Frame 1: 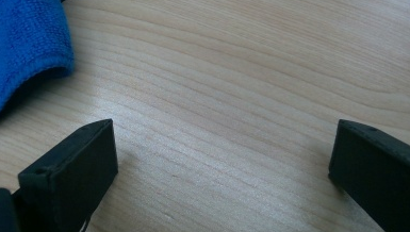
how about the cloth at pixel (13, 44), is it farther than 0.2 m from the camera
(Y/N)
N
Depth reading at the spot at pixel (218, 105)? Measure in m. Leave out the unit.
0.112
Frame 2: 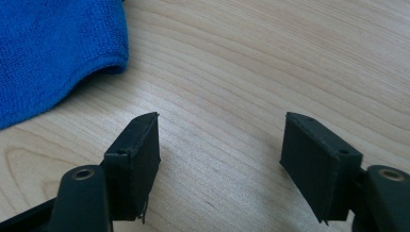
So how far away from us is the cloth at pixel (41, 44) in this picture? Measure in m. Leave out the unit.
0.133
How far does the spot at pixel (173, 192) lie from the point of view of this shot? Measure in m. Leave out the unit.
0.104
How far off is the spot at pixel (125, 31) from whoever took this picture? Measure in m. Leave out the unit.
0.129
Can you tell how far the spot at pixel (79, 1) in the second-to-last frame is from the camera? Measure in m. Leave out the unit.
0.145
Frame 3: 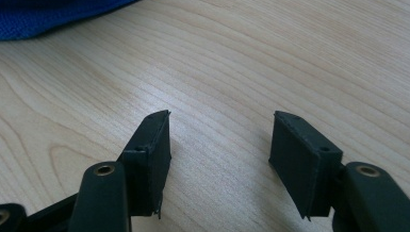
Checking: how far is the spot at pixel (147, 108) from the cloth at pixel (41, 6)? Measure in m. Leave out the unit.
0.099
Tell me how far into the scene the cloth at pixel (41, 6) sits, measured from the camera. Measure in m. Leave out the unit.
0.141
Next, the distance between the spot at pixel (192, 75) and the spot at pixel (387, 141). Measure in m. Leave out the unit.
0.105
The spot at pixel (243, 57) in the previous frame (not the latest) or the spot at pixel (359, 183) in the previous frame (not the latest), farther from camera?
spot at pixel (243, 57) in the previous frame (not the latest)
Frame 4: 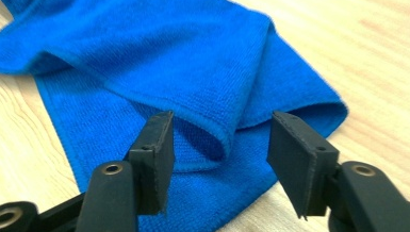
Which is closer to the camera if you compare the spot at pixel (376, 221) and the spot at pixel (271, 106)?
spot at pixel (376, 221)
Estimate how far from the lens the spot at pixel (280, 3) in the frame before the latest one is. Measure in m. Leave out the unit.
0.159
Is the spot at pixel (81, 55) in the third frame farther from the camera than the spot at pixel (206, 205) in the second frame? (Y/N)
Y
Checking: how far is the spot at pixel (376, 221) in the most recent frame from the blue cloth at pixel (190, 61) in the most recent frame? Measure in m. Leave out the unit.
0.137
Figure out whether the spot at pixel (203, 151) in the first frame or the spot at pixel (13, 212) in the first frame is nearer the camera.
spot at pixel (13, 212) in the first frame
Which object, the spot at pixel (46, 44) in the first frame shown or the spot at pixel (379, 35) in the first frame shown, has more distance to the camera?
spot at pixel (379, 35) in the first frame shown
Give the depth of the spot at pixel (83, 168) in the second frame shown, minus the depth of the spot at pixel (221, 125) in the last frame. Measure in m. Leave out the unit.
-0.043
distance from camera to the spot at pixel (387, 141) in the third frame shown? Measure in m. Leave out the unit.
0.114
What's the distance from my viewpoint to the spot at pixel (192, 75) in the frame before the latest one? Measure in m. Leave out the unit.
0.131
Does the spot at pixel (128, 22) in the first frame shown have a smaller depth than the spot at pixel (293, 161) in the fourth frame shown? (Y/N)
N
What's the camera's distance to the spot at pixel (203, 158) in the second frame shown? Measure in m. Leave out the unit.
0.112
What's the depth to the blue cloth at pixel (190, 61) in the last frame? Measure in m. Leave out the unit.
0.162
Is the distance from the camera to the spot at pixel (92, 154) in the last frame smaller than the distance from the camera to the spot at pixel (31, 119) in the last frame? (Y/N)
Y
